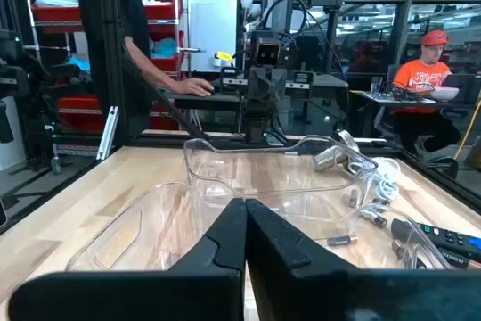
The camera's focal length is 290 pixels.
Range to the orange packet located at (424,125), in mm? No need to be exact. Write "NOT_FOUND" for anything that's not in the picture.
NOT_FOUND
